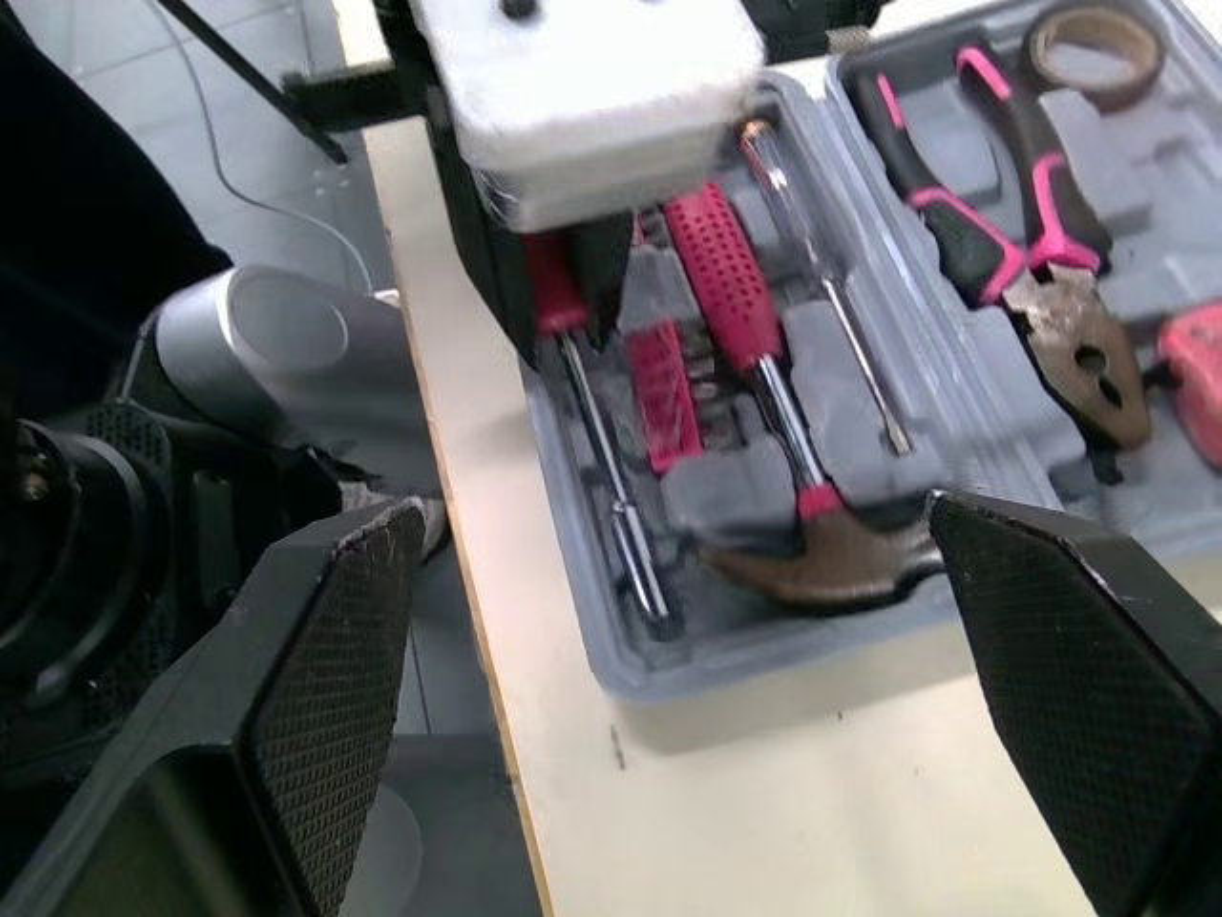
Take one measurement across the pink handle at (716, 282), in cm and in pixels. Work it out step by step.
Actual size ≈ 2.1 cm
Opposite edges: (695, 292), (757, 266)
Size in the image = √((757 − 695)² + (292 − 266)²) = 67 px
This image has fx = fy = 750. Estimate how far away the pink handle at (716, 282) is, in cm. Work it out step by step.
Depth = focal length × actual size / size in the image = 750 × 2.1 / 67 = 23.5 cm
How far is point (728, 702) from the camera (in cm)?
19.8
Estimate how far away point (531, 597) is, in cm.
22.5
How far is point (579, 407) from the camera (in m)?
0.232
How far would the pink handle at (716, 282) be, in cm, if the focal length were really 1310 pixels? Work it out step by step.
Depth = focal length × actual size / size in the image = 1310 × 2.1 / 67 = 41.1 cm
